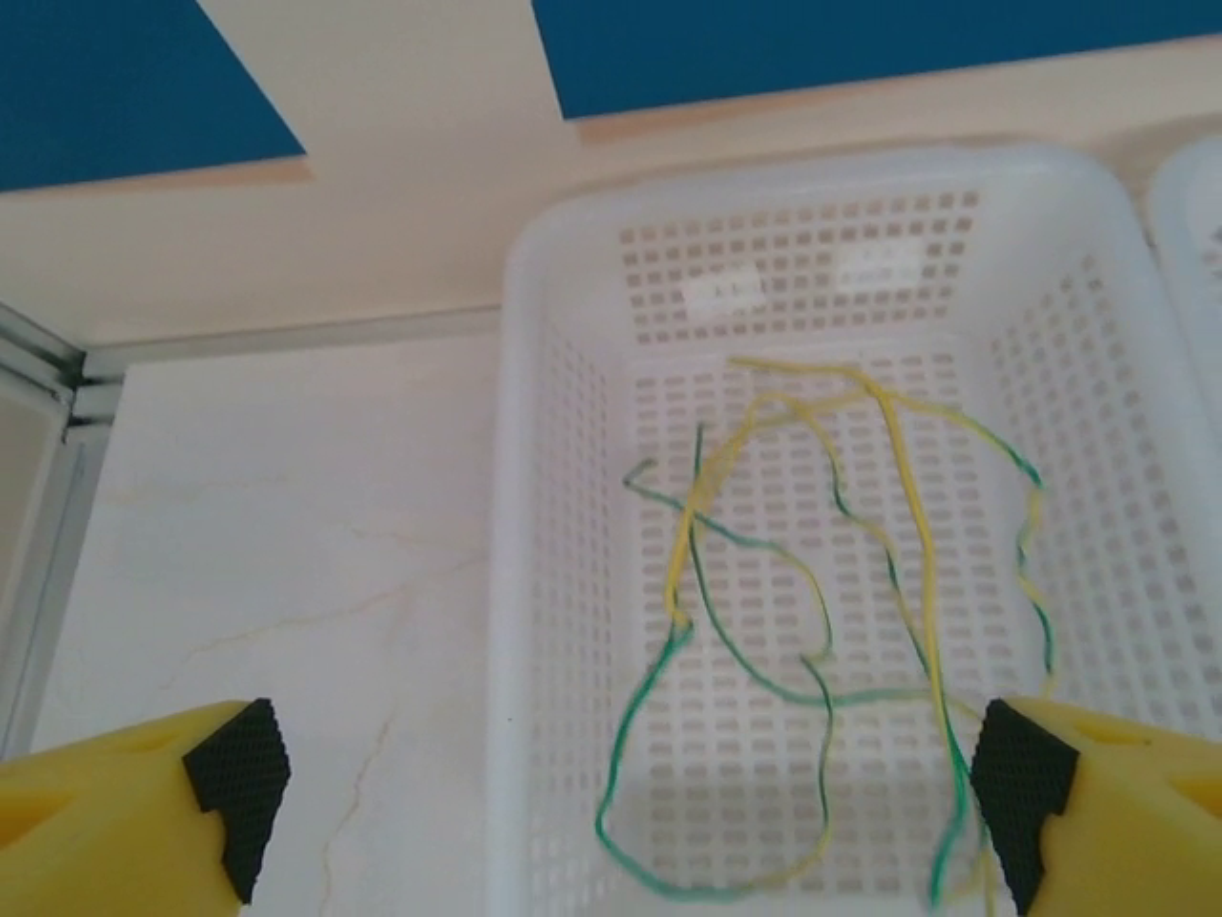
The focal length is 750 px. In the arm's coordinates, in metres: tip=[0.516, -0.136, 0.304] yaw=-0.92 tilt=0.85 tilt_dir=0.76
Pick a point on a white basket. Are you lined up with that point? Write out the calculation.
White basket: at (986, 277)
Where the gripper would land if it went straight down: (700, 763)
Gap right in the image ≈ 0.151 m
Gap up in the image ≈ 0.215 m
Image right, in the arm's axes = (cos(yaw), sin(yaw)) = (cos(-0.92), sin(-0.92)) = (0.606, -0.796)
Image up, in the arm's axes = (-sin(yaw), cos(yaw)) = (0.796, 0.606)
Move = gap right × image right + gap up × image up = 0.151 × (0.606, -0.796) + 0.215 × (0.796, 0.606) = (0.263, 0.010) m
New position = tip + move = (0.516, -0.136) + (0.263, 0.010) = (0.779, -0.126) m
Distance to move = √(0.263² + 0.010²) = 0.263 m
Lined up (within 0.02 m)? 0.263 ≥ 0.02, so no
